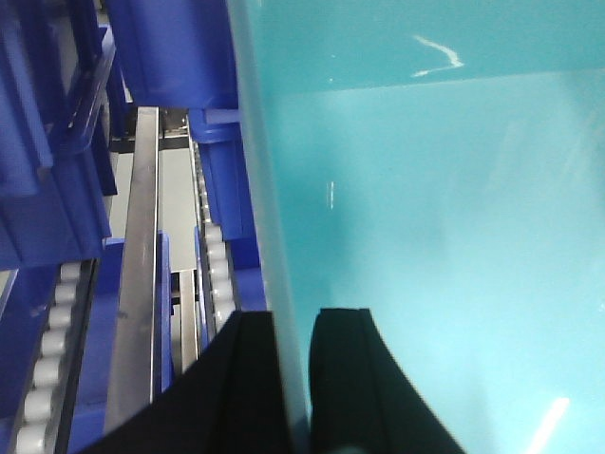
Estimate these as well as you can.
nearer the camera, the surface at column 309, row 43 or the roller lanes at column 216, row 274 - the surface at column 309, row 43
distance camera to the teal bin at column 436, row 237 - 21.8cm
the surface at column 271, row 288 depth value - 11.3cm
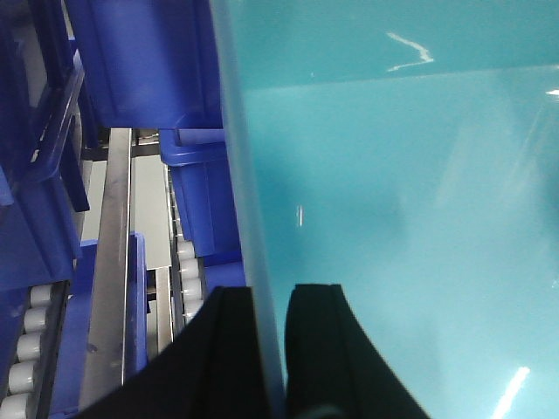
nearer the camera, the surface at column 487, row 118 or the roller lanes at column 188, row 271 - the surface at column 487, row 118
distance camera to the surface at column 434, row 319 - 21.7cm
the surface at column 545, row 202 depth value - 22.4cm
